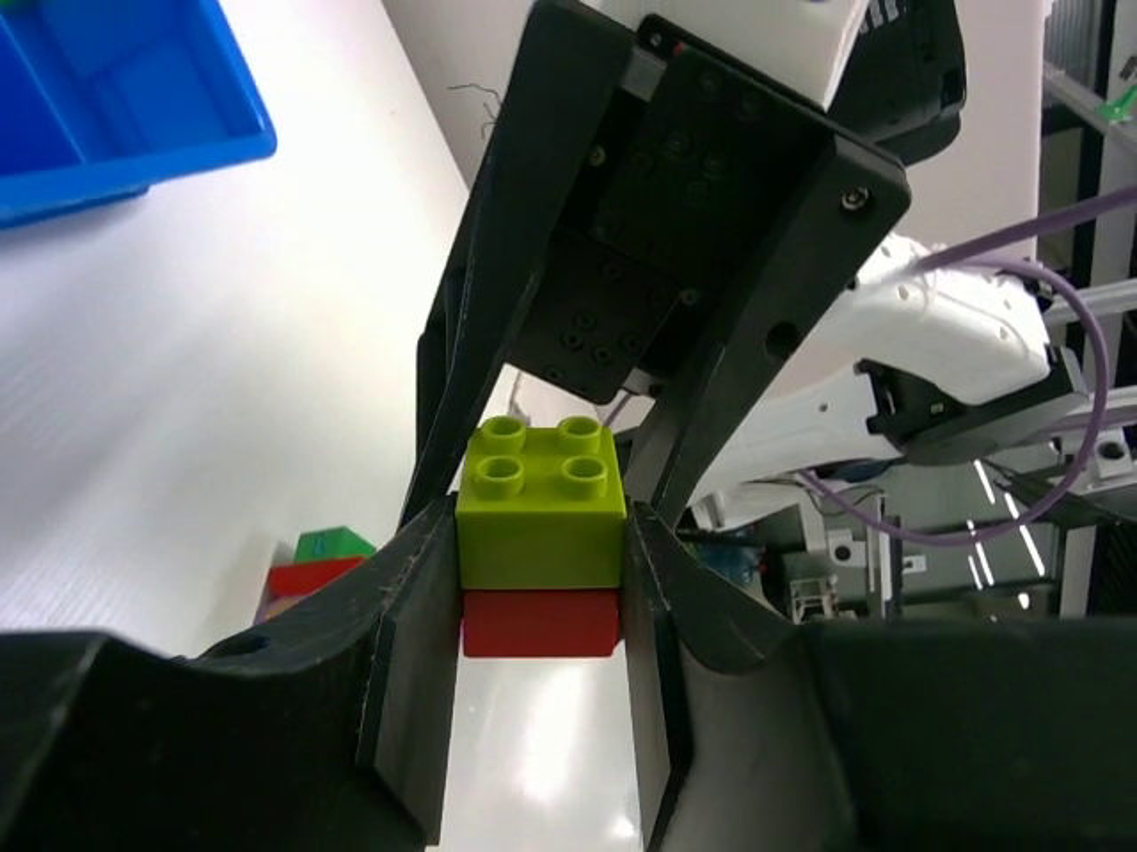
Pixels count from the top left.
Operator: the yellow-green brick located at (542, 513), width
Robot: approx. 3.1 centimetres
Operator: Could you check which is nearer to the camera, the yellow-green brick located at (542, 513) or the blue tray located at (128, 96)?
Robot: the yellow-green brick
